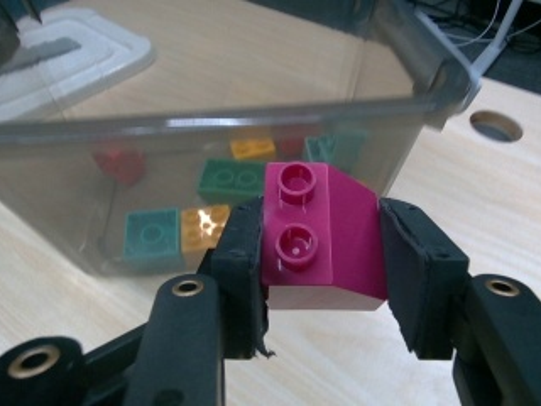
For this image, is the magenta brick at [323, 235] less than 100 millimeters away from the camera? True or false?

true

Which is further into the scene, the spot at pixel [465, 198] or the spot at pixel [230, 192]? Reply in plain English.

The spot at pixel [465, 198].

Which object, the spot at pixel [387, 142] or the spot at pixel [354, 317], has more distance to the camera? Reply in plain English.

Looks like the spot at pixel [354, 317].

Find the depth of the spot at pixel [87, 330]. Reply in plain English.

Looks like 217 millimeters.

